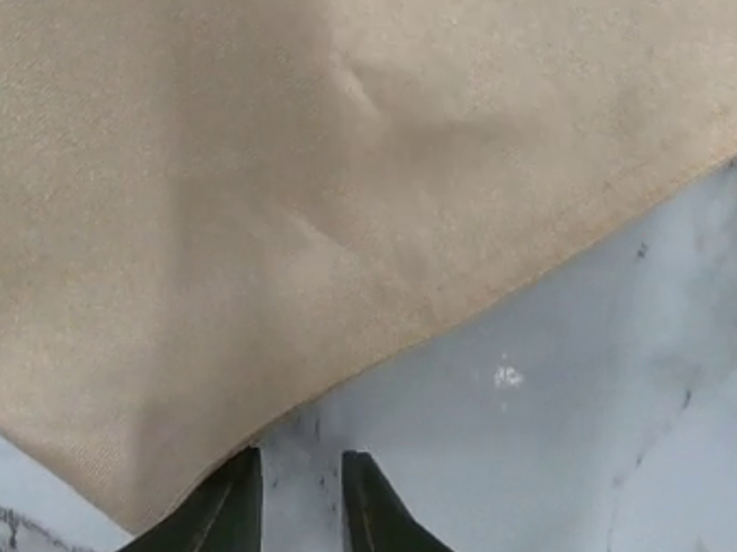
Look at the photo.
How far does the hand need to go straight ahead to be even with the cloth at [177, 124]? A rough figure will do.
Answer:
3 centimetres
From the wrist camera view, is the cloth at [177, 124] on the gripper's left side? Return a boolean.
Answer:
True
